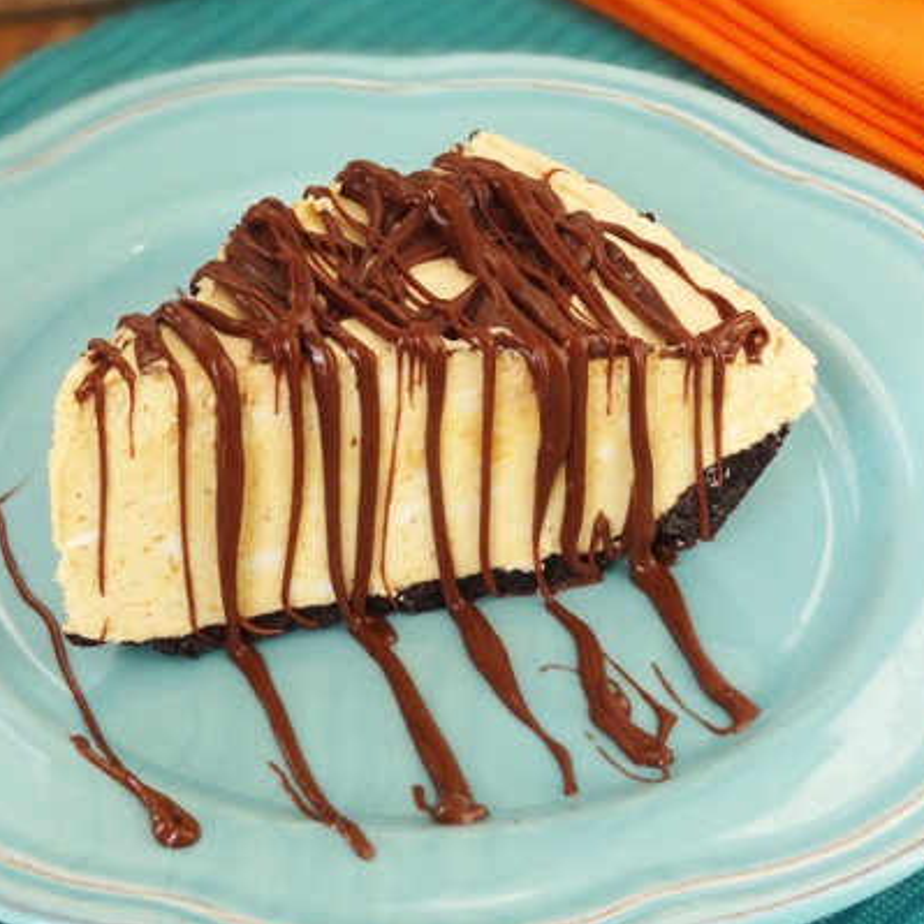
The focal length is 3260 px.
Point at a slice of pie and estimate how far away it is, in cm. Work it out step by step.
Location: (413, 411)
Edge pixels: (52, 494), (774, 320)
Apparent size = √((774 - 52)² + (494 - 320)²) = 743 px
Physical size ≈ 11.3 cm
Distance from the camera = focal length × physical size / apparent size = 3260 × 11.3 / 743 = 49.6 cm
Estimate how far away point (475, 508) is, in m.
0.506
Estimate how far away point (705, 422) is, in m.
0.501
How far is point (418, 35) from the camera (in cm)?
63.1
